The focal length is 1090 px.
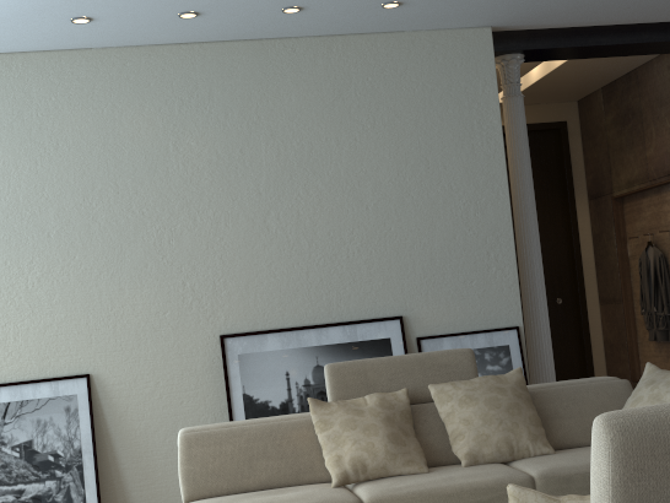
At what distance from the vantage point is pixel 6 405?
6605 millimetres

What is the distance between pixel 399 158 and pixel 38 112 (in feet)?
7.48

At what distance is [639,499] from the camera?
2031 millimetres

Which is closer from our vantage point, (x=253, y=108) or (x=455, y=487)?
(x=455, y=487)

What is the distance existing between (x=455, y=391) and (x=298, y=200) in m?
2.10

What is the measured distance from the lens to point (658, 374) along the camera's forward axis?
17.6ft

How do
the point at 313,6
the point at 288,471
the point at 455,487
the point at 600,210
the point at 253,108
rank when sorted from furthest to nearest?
the point at 600,210
the point at 253,108
the point at 313,6
the point at 288,471
the point at 455,487

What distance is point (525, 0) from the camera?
6760 mm

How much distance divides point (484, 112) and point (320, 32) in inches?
47.2

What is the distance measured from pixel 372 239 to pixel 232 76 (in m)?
1.37

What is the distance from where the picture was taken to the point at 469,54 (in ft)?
23.8

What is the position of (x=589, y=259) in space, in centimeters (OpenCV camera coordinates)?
(245, 8, 1038)

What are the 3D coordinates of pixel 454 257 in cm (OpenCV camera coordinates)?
(79, 4, 715)

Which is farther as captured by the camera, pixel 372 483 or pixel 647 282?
pixel 647 282

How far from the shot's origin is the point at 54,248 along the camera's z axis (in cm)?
675

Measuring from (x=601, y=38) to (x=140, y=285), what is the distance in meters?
3.67

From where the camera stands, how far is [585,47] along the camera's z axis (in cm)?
774

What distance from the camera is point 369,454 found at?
5080 millimetres

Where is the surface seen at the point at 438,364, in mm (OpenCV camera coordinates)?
(533, 584, 5557)

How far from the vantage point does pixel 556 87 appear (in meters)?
9.70

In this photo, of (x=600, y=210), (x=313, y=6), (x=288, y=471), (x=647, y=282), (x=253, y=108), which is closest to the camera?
(x=288, y=471)

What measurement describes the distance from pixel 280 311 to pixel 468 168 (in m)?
1.56
